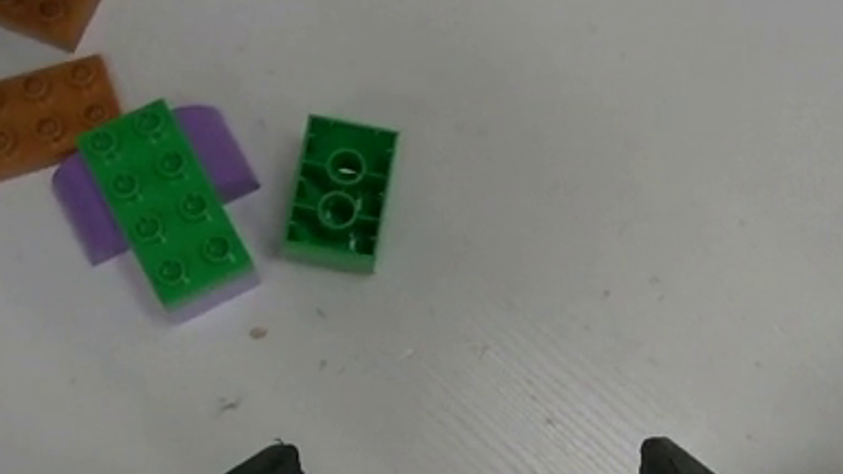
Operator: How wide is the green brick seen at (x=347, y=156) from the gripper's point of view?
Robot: 3.0 cm.
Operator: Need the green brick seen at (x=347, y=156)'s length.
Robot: 5.1 cm.
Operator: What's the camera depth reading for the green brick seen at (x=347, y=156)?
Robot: 29.9 cm.
